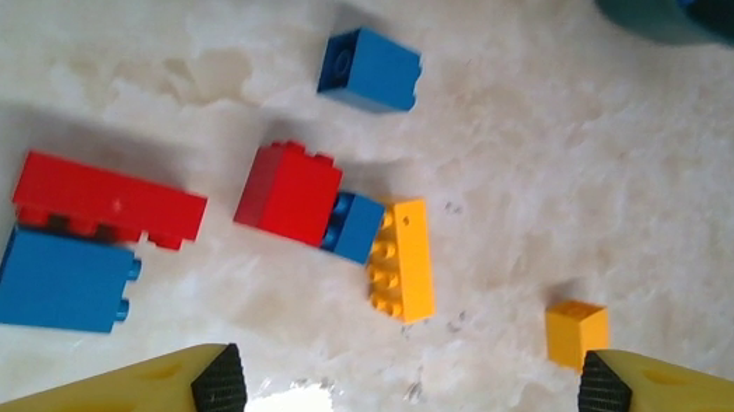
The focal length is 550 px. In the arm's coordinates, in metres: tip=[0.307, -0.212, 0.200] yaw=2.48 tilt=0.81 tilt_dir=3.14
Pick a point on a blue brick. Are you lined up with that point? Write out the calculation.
Blue brick: pixel (63, 283)
Where the gripper would land if it went straight down: (139, 252)
Gap right in the image ≈ -0.031 m
Gap up in the image ≈ -0.005 m
Image right, in the arm's axes = (cos(yaw), sin(yaw)) = (cos(2.48), sin(2.48)) = (-0.789, 0.614)
Image up, in the arm's axes = (-sin(yaw), cos(yaw)) = (-0.614, -0.789)
Move = gap right * image right + gap up * image up = -0.031 * (-0.789, 0.614) + (-0.005) * (-0.614, -0.789) = (0.028, -0.015) m
New position = tip + move = (0.307, -0.212) + (0.028, -0.015) = (0.335, -0.227) m
Distance to move = sqrt(0.028^2 + (-0.015)^2) = 0.032 m
Lined up (within 0.02 m)? 0.032 >= 0.02, so no
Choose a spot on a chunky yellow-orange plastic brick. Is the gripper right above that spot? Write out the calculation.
Chunky yellow-orange plastic brick: pixel (399, 273)
Where the gripper would land if it went straight down: (139, 252)
Gap right in the image ≈ 0.117 m
Gap up in the image ≈ -0.017 m
Image right, in the arm's axes = (cos(yaw), sin(yaw)) = (cos(2.48), sin(2.48)) = (-0.789, 0.614)
Image up, in the arm's axes = (-sin(yaw), cos(yaw)) = (-0.614, -0.789)
Move = gap right * image right + gap up * image up = 0.117 * (-0.789, 0.614) + (-0.017) * (-0.614, -0.789) = (-0.082, 0.085) m
New position = tip + move = (0.307, -0.212) + (-0.082, 0.085) = (0.225, -0.127) m
Distance to move = sqrt((-0.082)^2 + 0.085^2) = 0.118 m
Lined up (within 0.02 m)? 0.118 >= 0.02, so no
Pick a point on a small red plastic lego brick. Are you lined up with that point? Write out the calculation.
Small red plastic lego brick: pixel (292, 188)
Where the gripper would land if it went straight down: (139, 252)
Gap right in the image ≈ 0.056 m
Gap up in the image ≈ 0.028 m
Image right, in the arm's axes = (cos(yaw), sin(yaw)) = (cos(2.48), sin(2.48)) = (-0.789, 0.614)
Image up, in the arm's axes = (-sin(yaw), cos(yaw)) = (-0.614, -0.789)
Move = gap right * image right + gap up * image up = 0.056 * (-0.789, 0.614) + 0.028 * (-0.614, -0.789) = (-0.061, 0.012) m
New position = tip + move = (0.307, -0.212) + (-0.061, 0.012) = (0.246, -0.200) m
Distance to move = sqrt((-0.061)^2 + 0.012^2) = 0.062 m
Lined up (within 0.02 m)? 0.062 >= 0.02, so no
